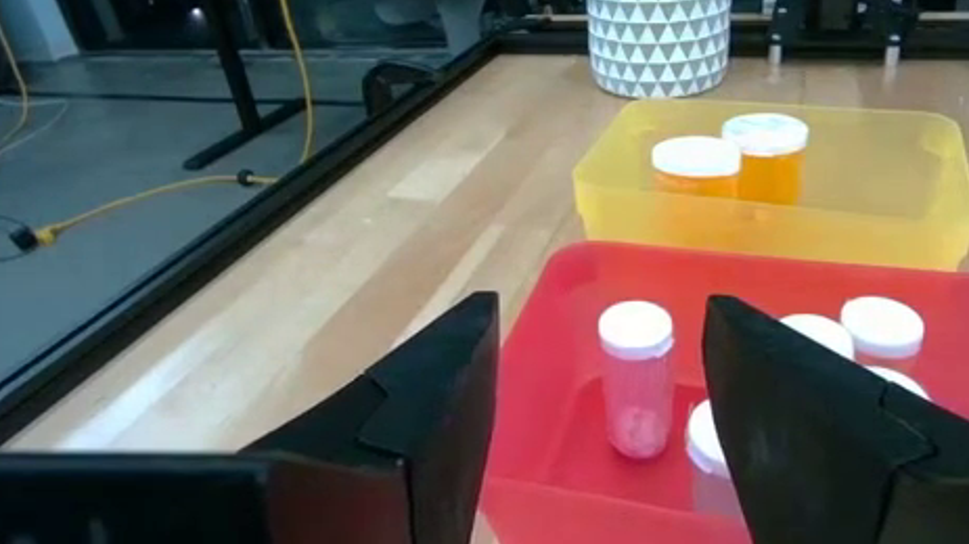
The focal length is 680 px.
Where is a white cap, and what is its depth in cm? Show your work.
Position in the image: (633, 321)
Edge pixels: (599, 331), (670, 331)
Apparent size = 670 − 599 = 71 px
Real size ≈ 2.5 cm
Distance from the camera = focal length × real size / apparent size = 680 × 2.5 / 71 = 23.9 cm
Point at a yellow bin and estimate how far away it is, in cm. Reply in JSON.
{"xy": [875, 193], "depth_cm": 39.8}
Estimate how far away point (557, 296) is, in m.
0.282
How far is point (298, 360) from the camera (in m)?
0.342
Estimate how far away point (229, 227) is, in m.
0.443
